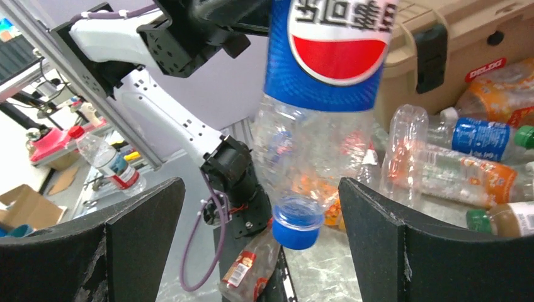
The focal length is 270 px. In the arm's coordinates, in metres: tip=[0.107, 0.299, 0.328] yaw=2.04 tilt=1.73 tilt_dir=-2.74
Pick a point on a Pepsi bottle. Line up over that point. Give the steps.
Pepsi bottle: pixel (330, 34)
Going straight down, the gripper lands at: (276, 209)
Offset right in the image ≈ 0.054 m
Offset up in the image ≈ 0.007 m
Image right, in the arm's axes = (cos(yaw), sin(yaw)) = (cos(2.04), sin(2.04)) = (-0.452, 0.892)
Image up, in the arm's axes = (-sin(yaw), cos(yaw)) = (-0.892, -0.452)
Move = offset right × image right + offset up × image up = 0.054 × (-0.452, 0.892) + 0.007 × (-0.892, -0.452) = (-0.031, 0.045) m
Target = tip + move = (0.107, 0.299) + (-0.031, 0.045) = (0.076, 0.344) m
Distance to move = √((-0.031)² + 0.045²) = 0.055 m
Already lined up (within 0.02 m)? 0.055 ≥ 0.02, so no
